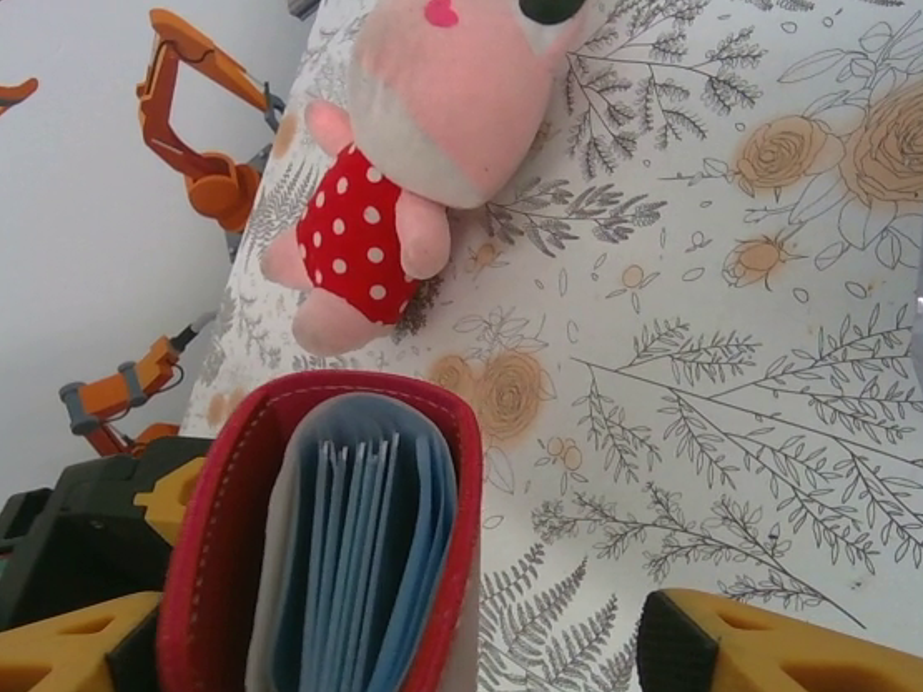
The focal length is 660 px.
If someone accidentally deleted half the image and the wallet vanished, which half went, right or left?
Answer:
left
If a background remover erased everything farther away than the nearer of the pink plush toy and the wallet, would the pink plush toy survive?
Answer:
no
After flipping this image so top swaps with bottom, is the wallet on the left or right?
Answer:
left
